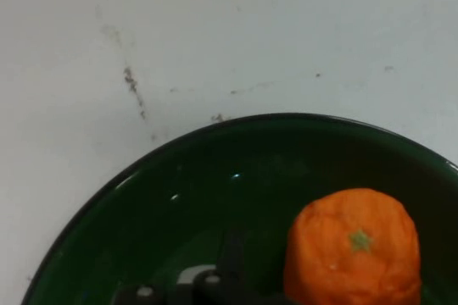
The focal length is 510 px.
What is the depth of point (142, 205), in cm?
23.7
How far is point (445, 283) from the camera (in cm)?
22.4
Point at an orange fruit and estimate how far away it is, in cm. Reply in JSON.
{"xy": [354, 254], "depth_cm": 19.0}
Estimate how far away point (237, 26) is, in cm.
30.7
